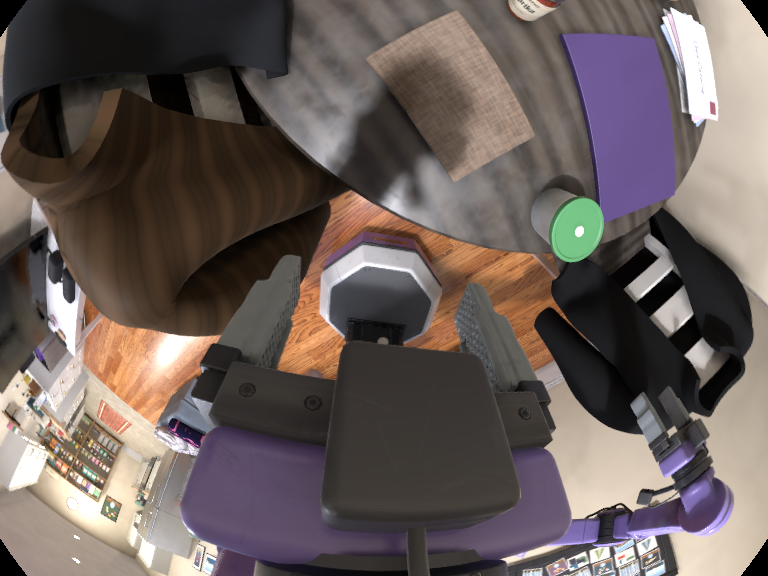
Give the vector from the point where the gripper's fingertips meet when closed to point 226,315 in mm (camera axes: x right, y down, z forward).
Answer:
(-170, 29, 107)

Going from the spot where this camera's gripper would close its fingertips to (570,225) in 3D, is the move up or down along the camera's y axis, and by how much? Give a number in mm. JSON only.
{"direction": "up", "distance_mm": 83}

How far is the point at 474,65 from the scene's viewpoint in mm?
249

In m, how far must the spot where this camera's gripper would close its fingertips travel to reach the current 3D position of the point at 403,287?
0.88

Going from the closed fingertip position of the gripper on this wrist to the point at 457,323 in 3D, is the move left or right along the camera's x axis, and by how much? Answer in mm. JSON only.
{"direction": "right", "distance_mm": 45}

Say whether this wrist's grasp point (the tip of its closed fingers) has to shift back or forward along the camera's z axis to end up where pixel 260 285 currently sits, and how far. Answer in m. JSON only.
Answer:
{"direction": "back", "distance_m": 0.042}

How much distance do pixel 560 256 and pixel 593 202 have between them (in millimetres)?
89

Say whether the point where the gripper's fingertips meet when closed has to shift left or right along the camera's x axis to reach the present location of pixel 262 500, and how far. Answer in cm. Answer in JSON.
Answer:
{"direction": "left", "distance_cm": 2.3}

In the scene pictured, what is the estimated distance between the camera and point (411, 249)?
1.03 m

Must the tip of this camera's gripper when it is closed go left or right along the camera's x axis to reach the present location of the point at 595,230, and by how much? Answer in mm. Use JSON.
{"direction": "right", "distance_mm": 295}

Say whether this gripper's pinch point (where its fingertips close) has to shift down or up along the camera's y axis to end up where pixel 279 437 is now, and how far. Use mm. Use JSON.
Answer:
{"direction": "down", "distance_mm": 34}

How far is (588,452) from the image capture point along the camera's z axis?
42.52 inches

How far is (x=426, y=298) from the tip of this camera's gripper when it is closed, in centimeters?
91.8

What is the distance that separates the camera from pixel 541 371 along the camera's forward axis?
1676 mm

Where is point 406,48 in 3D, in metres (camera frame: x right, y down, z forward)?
(0.027, -0.285, 0.241)

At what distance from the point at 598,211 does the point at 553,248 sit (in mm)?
88

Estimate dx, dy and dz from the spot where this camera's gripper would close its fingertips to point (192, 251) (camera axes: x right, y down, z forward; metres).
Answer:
(-0.171, -0.034, 0.047)

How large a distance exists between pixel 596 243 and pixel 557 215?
3.53 inches

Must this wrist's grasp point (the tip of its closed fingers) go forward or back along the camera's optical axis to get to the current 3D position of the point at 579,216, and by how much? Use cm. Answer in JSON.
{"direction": "forward", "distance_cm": 13.3}

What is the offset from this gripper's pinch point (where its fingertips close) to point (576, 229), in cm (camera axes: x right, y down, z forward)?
(25.6, -7.8, 14.1)
